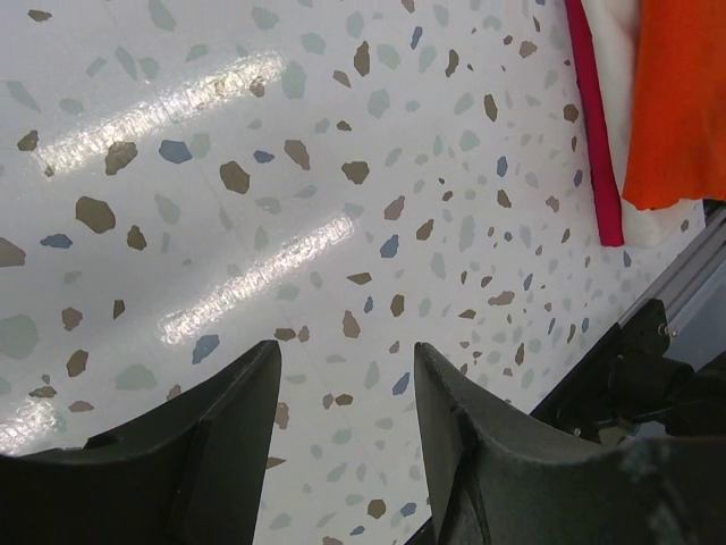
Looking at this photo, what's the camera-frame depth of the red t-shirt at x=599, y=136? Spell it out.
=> thirty-nine centimetres
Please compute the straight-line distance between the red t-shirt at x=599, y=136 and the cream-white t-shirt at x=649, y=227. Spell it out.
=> nine centimetres
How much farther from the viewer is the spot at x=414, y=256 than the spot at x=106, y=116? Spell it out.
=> eleven centimetres
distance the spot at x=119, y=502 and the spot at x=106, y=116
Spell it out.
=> twenty-one centimetres
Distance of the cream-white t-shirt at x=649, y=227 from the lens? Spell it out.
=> thirty-nine centimetres
